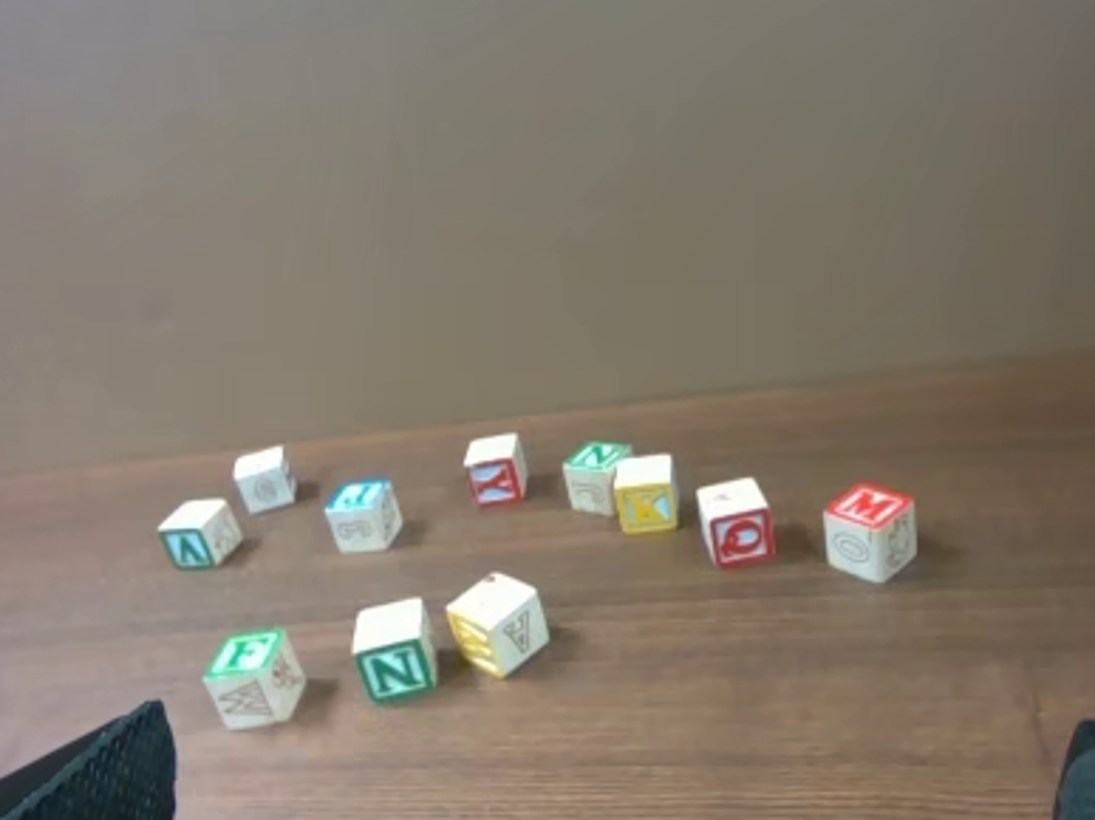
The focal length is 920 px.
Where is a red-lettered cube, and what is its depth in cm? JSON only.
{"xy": [734, 510], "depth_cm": 44.0}
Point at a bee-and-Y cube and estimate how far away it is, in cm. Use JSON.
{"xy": [202, 533], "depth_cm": 53.5}
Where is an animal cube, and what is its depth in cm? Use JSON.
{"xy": [496, 612], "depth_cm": 39.9}
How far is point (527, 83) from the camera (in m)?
0.56
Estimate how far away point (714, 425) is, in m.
0.59
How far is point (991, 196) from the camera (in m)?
0.56
